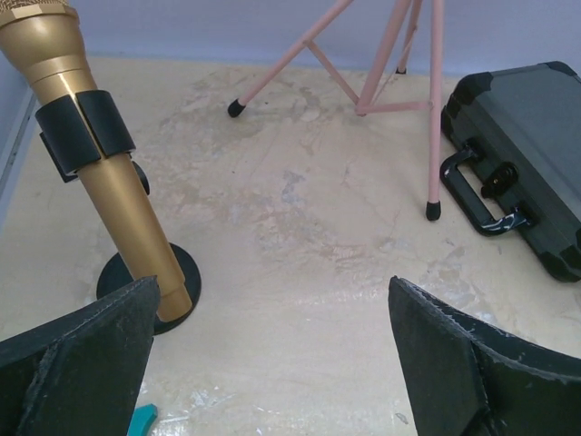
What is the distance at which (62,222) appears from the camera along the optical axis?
466 millimetres

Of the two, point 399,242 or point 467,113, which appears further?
point 467,113

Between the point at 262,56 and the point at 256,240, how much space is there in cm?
36.8

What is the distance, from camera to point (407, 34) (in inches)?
23.94

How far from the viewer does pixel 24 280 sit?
423 millimetres

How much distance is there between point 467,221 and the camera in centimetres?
54.9

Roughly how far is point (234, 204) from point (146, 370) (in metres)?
0.221

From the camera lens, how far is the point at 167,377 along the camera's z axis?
38.9 cm

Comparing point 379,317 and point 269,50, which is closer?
point 379,317

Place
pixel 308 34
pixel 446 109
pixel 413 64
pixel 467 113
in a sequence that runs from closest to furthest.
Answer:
pixel 308 34 < pixel 467 113 < pixel 446 109 < pixel 413 64

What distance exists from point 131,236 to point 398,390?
0.319 metres

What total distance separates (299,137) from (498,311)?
0.361 m

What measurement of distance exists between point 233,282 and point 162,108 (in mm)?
304

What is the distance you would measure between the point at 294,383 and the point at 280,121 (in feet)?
1.257

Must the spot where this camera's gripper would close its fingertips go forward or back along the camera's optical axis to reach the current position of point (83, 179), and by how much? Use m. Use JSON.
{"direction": "forward", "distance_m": 0.095}

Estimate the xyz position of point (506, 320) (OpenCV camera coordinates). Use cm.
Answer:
(26.6, 12.6, 47.3)

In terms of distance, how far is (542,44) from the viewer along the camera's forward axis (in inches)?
28.93

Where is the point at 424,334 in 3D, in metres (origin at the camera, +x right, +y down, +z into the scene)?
(0.038, 0.033, 0.109)

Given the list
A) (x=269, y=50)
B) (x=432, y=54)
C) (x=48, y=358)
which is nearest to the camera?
(x=48, y=358)

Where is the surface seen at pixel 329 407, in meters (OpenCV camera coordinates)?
(0.039, 0.193, 0.394)

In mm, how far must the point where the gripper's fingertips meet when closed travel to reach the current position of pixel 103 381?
66

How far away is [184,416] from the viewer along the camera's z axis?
373mm

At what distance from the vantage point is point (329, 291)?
46.3 cm

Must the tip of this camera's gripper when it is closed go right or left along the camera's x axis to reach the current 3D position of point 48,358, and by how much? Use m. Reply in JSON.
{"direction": "left", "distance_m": 0.043}

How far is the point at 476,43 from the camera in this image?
0.725m

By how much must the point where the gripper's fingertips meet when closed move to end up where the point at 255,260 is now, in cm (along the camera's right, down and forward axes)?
(-3.6, 2.5, 32.5)

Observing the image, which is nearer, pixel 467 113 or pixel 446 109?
pixel 467 113
